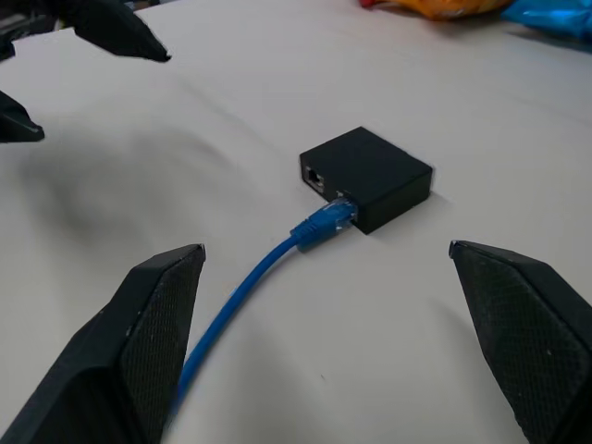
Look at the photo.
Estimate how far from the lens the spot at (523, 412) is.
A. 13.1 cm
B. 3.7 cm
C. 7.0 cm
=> C
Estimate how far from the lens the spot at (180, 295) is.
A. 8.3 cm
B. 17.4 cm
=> A
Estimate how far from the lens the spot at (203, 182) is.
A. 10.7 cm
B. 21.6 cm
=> B
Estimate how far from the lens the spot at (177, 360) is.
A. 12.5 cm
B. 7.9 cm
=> B
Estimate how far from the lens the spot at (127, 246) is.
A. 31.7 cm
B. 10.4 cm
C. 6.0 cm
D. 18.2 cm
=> D
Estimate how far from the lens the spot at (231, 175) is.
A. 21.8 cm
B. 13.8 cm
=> A
